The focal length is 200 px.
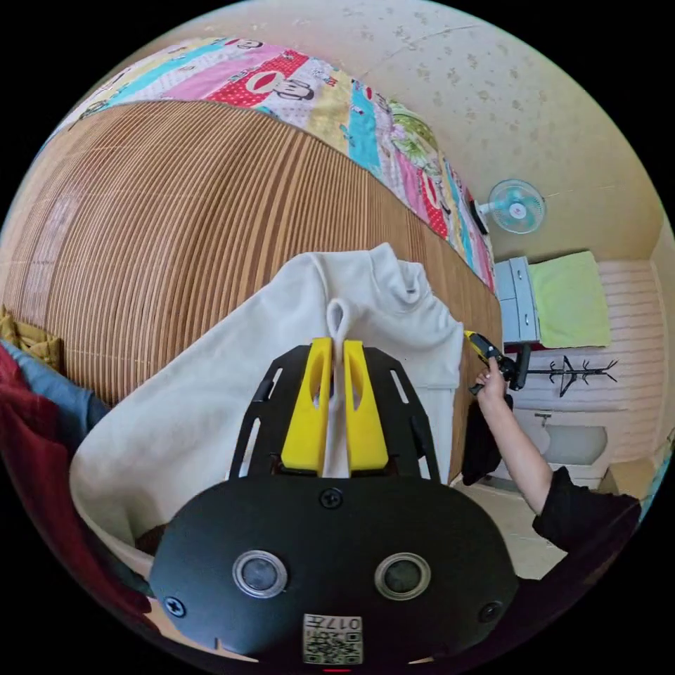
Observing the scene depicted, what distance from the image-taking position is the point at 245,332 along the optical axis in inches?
7.51

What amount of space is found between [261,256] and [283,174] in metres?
0.15

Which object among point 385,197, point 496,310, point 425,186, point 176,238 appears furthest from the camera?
point 496,310

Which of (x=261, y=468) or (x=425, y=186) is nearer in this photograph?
(x=261, y=468)

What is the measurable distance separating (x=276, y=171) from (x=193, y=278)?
200 millimetres

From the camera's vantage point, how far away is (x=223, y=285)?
0.18 m

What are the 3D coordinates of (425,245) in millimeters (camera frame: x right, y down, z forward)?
(228, -267, 471)

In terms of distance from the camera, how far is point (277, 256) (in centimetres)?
22.1

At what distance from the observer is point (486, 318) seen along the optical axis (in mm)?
783

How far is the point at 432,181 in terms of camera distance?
589 mm

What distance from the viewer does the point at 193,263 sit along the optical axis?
0.528ft

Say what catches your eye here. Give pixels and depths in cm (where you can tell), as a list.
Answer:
- slatted mat (176, 225)
- white long sleeve (211, 394): 16.0 cm

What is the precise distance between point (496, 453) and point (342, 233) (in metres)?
0.91

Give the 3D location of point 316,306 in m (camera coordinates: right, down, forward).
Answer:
(-0.027, -0.041, 0.217)

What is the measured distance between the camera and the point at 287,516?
0.132ft

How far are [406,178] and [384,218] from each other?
310 mm

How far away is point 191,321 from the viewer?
0.16 m

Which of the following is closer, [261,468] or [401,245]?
[261,468]
